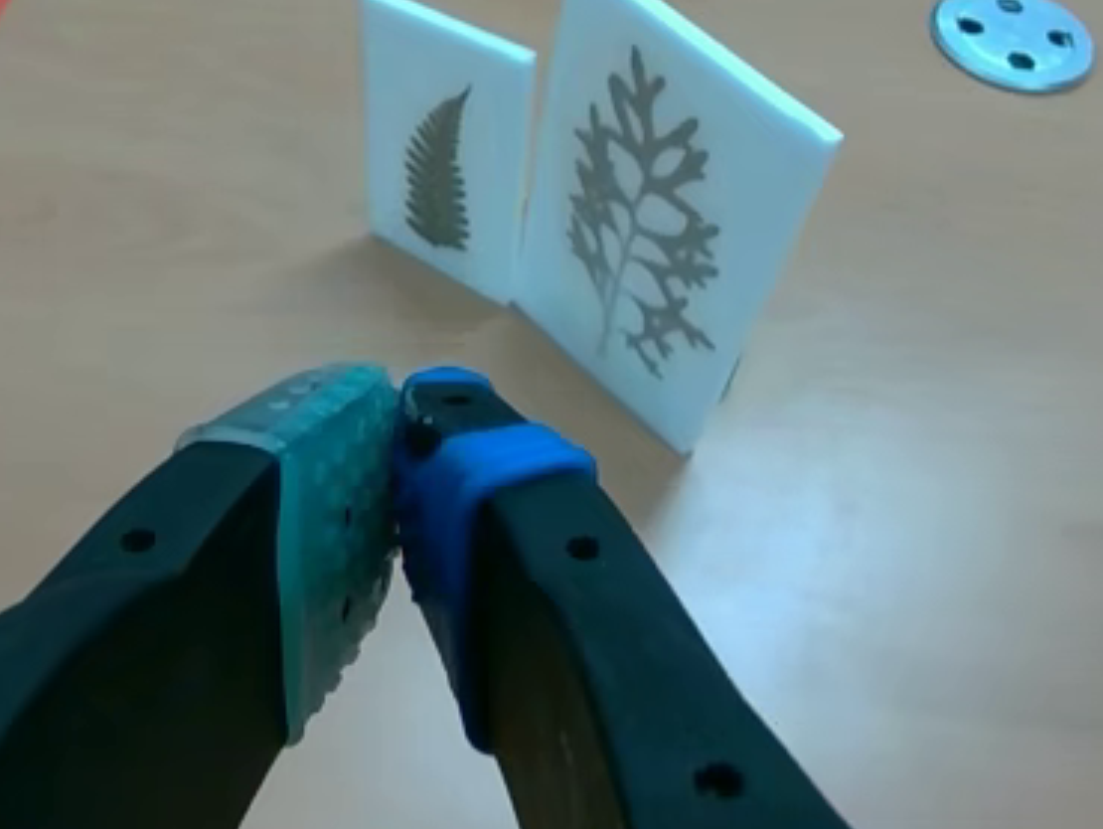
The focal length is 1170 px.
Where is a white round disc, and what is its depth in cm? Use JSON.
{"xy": [1018, 34], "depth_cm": 55.2}
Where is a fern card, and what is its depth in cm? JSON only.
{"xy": [451, 150], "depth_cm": 40.1}
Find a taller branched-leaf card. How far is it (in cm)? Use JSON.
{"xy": [669, 198], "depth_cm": 34.5}
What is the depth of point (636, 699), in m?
0.07
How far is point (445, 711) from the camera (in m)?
0.35
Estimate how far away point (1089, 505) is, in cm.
41.1
